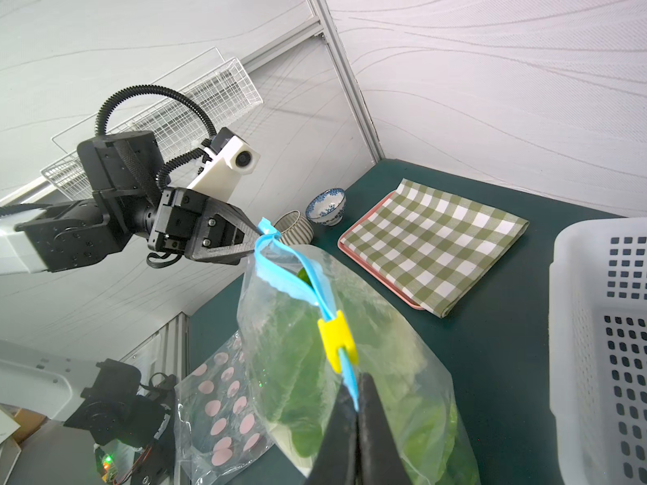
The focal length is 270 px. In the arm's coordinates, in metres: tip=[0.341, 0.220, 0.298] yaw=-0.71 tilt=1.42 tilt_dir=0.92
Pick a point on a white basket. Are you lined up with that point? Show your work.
White basket: pixel (641, 275)
Spot straight below the gripper: (353, 392)
Gap right in the picture ≈ 0.255 m
Gap up in the picture ≈ 0.174 m
Picture right, in the arm's axes = (cos(yaw), sin(yaw)) = (cos(-0.71), sin(-0.71)) = (0.758, -0.652)
Picture up, in the arm's axes = (-sin(yaw), cos(yaw)) = (0.652, 0.758)
Move = gap right × picture right + gap up × picture up = 0.255 × (0.758, -0.652) + 0.174 × (0.652, 0.758) = (0.307, -0.034) m
New position = tip + move = (0.341, 0.220) + (0.307, -0.034) = (0.648, 0.186) m
Length of the move = √(0.307² + (-0.034)²) = 0.309 m
Lined up (within 0.02 m)? 0.309 ≥ 0.02, so no
